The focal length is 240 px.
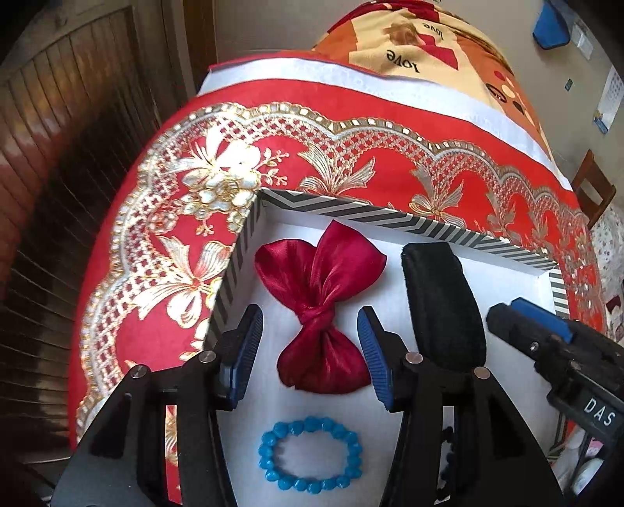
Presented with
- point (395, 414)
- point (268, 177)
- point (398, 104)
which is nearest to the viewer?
point (395, 414)

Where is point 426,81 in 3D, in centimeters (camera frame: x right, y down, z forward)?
(15.4, -22.9, 22.6)

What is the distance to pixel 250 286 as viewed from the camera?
0.510ft

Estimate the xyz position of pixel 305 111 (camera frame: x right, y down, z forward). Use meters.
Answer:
(-0.003, -0.147, 0.213)

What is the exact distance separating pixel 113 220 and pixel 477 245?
0.331 meters

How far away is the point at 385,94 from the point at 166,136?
25.5 cm

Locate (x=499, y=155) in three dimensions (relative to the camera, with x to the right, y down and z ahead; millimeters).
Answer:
(256, -134, 226)

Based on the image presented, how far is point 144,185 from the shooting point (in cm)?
18.8

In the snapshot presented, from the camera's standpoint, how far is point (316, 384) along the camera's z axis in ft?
0.412

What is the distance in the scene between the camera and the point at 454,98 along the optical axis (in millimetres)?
223

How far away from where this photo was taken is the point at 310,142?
0.209m

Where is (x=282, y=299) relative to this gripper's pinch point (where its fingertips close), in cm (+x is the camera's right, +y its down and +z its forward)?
(-1.5, -1.0, 0.3)

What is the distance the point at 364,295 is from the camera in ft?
0.541

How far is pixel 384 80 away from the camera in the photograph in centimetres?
22.9

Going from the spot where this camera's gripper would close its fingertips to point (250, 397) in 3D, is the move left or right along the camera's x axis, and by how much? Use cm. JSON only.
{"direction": "left", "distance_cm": 3.6}

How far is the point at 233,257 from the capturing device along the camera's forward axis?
0.434 feet

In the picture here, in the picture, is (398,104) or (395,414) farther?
(398,104)

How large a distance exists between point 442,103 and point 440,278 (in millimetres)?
236

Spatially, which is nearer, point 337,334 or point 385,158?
point 337,334

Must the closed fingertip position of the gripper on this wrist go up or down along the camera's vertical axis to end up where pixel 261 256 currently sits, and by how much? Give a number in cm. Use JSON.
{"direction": "up", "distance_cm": 3.5}

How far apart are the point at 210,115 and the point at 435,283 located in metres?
0.263

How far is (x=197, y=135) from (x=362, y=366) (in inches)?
10.00

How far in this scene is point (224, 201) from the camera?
19.3 centimetres

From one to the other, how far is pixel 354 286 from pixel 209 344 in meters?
0.092

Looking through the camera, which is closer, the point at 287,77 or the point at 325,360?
the point at 325,360

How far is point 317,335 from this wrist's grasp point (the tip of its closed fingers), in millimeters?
11

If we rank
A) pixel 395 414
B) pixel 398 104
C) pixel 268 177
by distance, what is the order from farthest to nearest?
pixel 398 104 → pixel 268 177 → pixel 395 414
